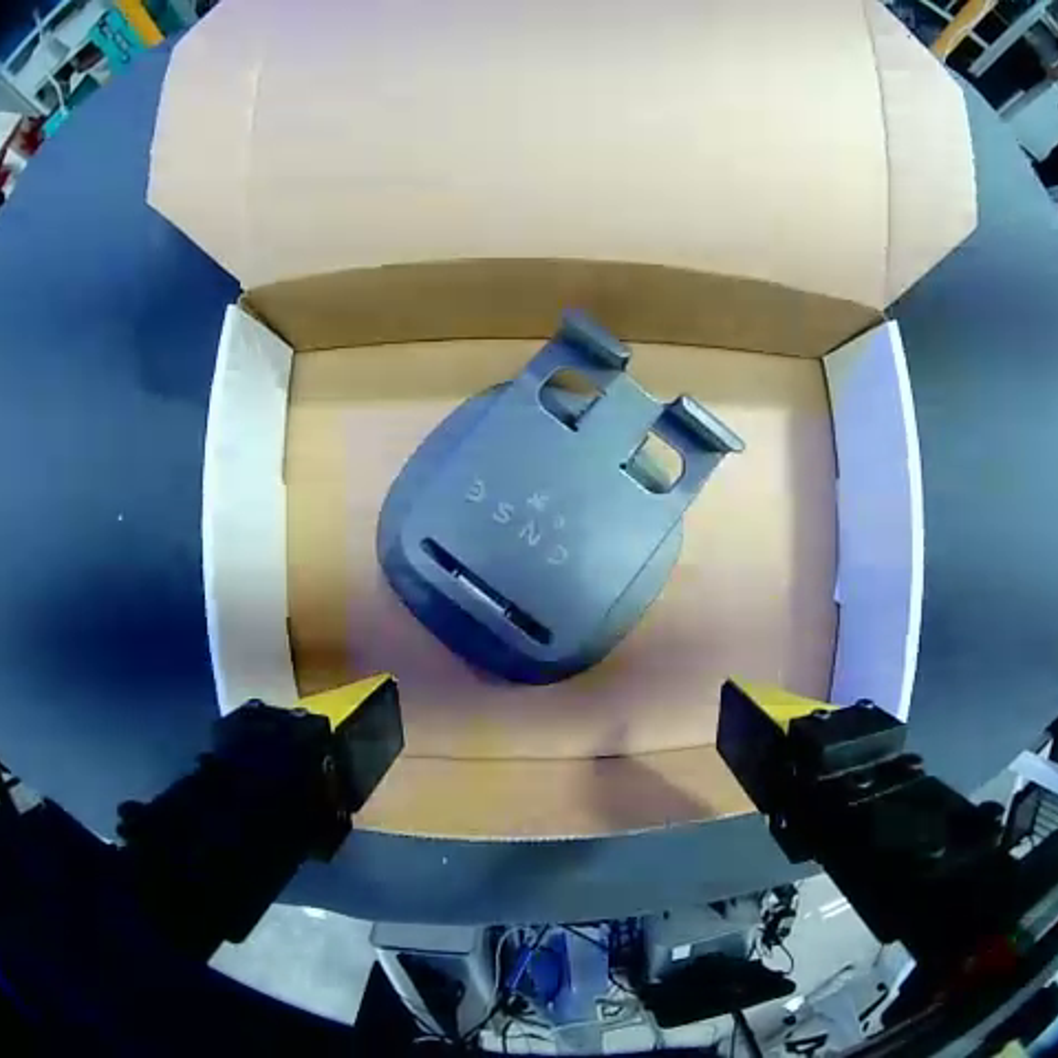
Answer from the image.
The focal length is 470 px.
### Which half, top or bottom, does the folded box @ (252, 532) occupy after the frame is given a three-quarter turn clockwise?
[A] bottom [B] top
A

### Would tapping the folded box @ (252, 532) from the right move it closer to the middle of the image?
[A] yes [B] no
B

